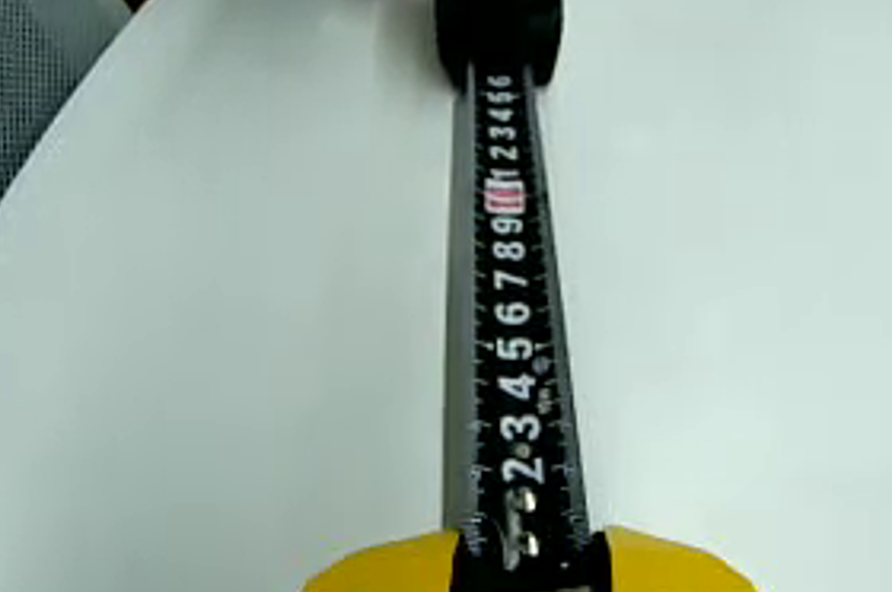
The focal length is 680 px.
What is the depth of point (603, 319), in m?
0.169
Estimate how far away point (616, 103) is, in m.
0.239
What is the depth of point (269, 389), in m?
0.150
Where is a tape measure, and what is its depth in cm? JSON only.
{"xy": [517, 488], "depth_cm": 12.0}
